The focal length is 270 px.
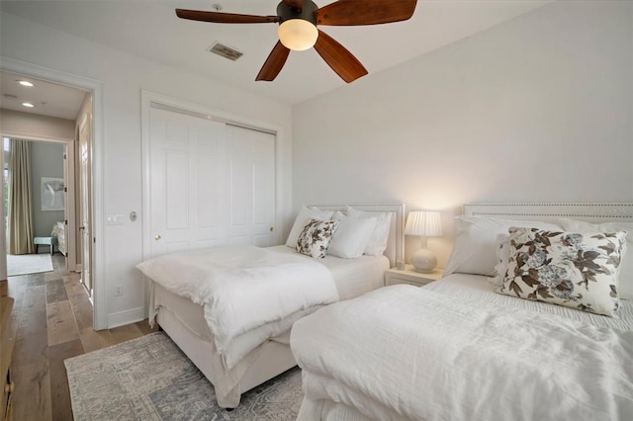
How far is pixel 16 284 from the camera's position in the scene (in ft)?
12.7

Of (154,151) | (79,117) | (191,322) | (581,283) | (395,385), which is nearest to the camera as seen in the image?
(395,385)

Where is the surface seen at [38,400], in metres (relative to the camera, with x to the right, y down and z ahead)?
(-1.66, 1.14, 1.63)

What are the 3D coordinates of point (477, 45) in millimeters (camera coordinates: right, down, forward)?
(1391, -1425, 2367)

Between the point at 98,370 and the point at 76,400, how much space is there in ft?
1.04

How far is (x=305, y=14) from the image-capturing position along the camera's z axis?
1454 mm

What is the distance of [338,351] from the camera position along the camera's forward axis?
0.95 meters

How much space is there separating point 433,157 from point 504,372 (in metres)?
2.25

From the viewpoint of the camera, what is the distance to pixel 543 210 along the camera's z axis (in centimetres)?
202

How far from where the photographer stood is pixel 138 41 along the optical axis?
2467 mm

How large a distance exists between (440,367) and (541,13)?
8.73 ft

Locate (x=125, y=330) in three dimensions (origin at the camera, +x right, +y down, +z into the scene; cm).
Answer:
(-178, 112, 254)

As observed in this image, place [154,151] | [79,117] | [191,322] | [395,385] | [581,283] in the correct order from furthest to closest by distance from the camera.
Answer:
[79,117]
[154,151]
[191,322]
[581,283]
[395,385]

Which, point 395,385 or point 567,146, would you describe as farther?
point 567,146

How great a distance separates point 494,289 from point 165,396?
2.07 metres

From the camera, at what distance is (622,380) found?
64 cm

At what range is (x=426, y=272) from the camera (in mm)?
2457

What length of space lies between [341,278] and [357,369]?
52.1 inches

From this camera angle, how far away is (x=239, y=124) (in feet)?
11.5

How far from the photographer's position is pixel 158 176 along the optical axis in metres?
2.86

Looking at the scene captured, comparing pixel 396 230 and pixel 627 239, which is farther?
pixel 396 230

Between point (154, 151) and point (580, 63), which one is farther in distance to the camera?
point (154, 151)

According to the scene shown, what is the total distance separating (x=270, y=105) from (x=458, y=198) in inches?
107
